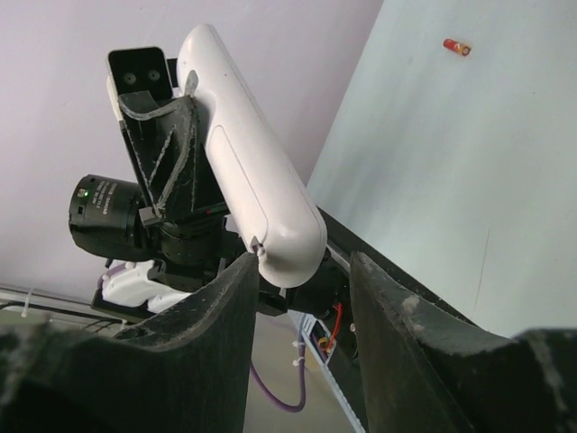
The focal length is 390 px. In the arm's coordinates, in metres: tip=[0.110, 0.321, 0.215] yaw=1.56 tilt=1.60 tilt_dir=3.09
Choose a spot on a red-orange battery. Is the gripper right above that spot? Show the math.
Red-orange battery: at (458, 47)
Going straight down, the gripper lands at: (304, 262)
Gap right in the image ≈ 0.018 m
Gap up in the image ≈ 0.334 m
Image right, in the arm's axes = (cos(yaw), sin(yaw)) = (cos(1.56), sin(1.56)) = (0.011, 1.000)
Image up, in the arm's axes = (-sin(yaw), cos(yaw)) = (-1.000, 0.011)
Move = gap right × image right + gap up × image up = 0.018 × (0.011, 1.000) + 0.334 × (-1.000, 0.011) = (-0.334, 0.022) m
Target = tip + move = (0.110, 0.321) + (-0.334, 0.022) = (-0.224, 0.343) m
Length of the move = √((-0.334)² + 0.022²) = 0.335 m
Lined up (within 0.02 m)? 0.335 ≥ 0.02, so no
